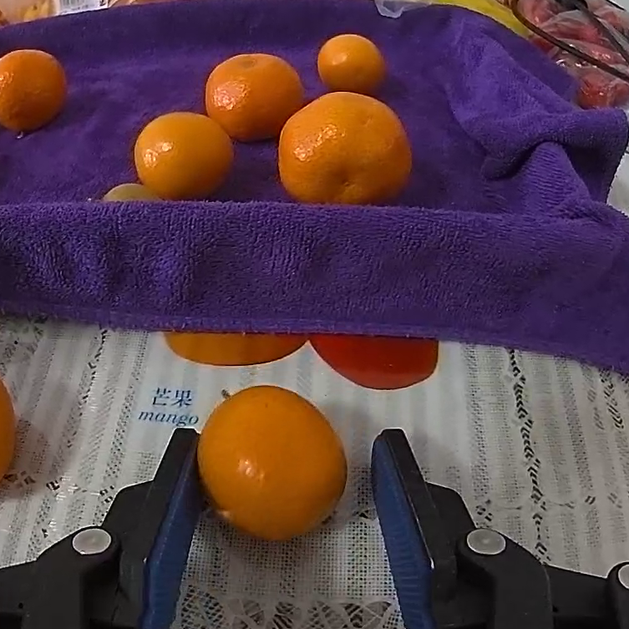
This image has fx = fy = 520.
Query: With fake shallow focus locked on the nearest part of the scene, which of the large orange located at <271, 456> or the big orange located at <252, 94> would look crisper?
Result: the large orange
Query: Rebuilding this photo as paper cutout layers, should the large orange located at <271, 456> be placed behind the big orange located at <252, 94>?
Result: no
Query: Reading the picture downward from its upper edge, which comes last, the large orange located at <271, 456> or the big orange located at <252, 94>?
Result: the large orange
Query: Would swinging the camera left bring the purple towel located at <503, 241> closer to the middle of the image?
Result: no
